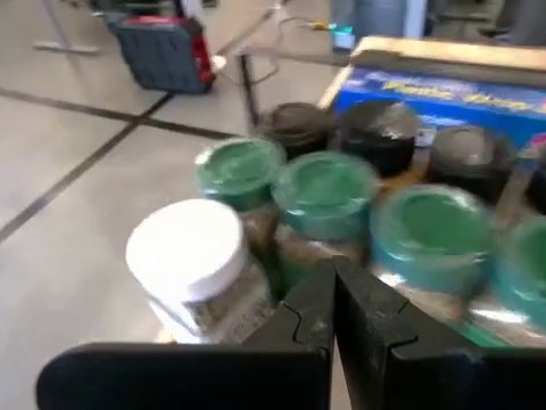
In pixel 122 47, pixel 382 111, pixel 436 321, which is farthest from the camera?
pixel 122 47

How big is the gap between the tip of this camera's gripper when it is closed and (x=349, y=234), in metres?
0.045

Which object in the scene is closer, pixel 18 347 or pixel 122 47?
pixel 18 347

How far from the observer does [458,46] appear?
55.1 cm

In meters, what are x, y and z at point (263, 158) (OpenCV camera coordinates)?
(-0.004, -0.022, 0.179)

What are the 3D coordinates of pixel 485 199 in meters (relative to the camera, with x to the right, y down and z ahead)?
(0.096, -0.002, 0.160)

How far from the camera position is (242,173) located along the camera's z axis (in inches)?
6.82

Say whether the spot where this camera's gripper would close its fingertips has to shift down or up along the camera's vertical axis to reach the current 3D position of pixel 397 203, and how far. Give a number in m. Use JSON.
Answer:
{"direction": "up", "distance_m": 0.021}

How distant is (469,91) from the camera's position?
0.367 meters

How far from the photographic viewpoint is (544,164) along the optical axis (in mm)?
146

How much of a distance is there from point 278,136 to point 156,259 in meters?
0.090

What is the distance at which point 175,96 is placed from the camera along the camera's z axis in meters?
2.281

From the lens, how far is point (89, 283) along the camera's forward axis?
1356 mm

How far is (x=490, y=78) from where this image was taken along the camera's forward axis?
0.373 metres

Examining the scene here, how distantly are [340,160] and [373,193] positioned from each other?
2.6 cm

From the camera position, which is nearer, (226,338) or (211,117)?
(226,338)

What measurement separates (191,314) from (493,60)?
554mm

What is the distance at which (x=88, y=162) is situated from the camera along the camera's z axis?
1.899 m

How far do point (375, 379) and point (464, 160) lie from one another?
0.130 meters

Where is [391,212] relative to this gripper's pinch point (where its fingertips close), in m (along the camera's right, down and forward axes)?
(0.029, -0.017, 0.034)

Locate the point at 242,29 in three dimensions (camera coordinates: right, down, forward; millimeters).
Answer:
(-225, -1336, 2824)

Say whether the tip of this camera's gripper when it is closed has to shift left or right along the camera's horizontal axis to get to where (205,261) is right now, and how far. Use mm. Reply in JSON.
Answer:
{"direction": "left", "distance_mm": 43}

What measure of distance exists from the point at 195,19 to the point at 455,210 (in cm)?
219.2

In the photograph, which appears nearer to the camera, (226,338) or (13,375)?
(226,338)

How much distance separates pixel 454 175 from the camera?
0.523 feet

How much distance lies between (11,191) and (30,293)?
2.266 ft

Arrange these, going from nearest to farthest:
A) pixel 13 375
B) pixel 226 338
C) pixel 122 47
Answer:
pixel 226 338 < pixel 13 375 < pixel 122 47
